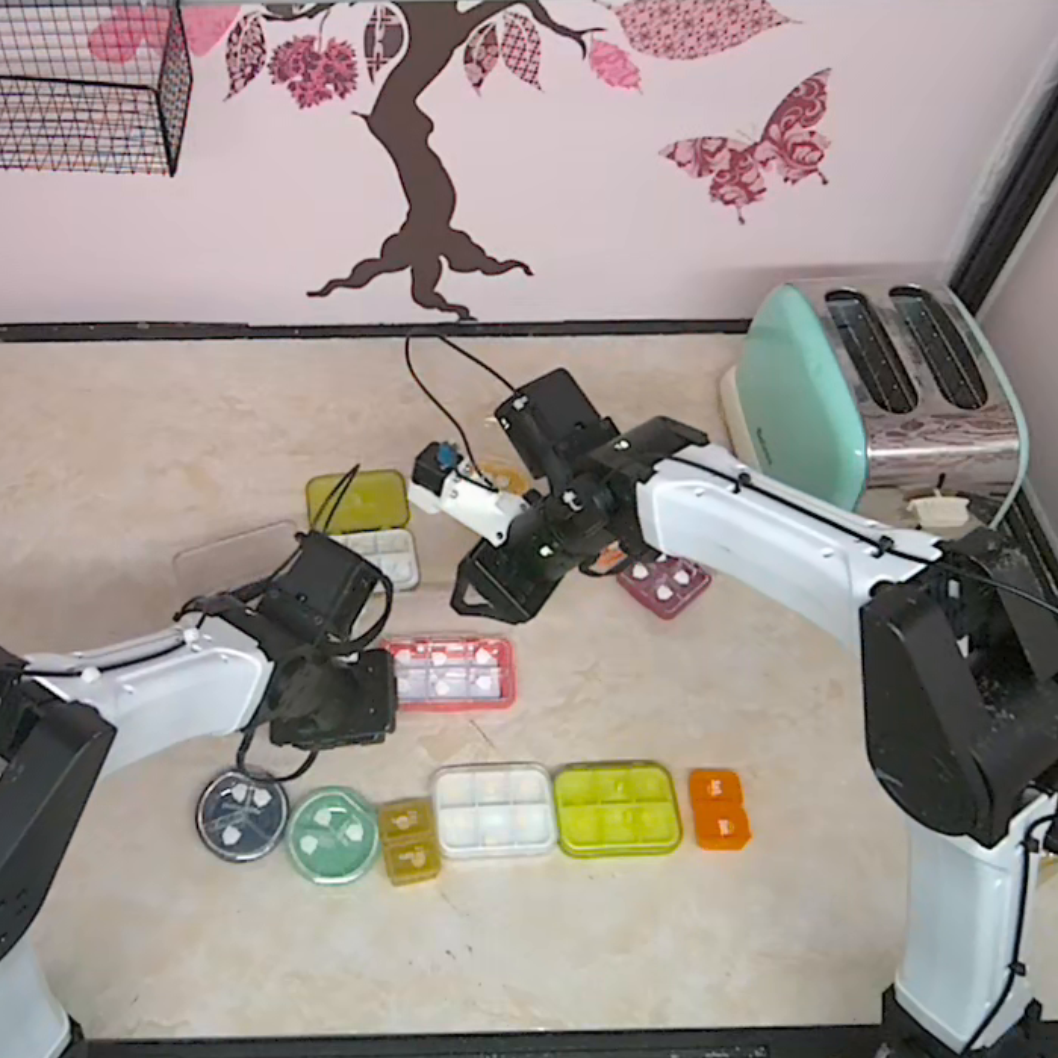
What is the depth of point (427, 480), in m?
0.85
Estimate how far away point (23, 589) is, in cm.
102.0
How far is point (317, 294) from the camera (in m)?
1.24
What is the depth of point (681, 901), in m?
0.85
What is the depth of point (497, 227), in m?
1.19
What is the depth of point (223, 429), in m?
1.15
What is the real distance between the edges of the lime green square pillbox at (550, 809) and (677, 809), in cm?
10.2
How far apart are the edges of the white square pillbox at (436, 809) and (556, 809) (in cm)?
9.6
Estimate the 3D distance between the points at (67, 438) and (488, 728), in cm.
52.9
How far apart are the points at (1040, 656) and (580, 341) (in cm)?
73.6
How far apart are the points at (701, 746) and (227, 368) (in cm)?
62.5
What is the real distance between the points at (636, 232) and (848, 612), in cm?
71.7
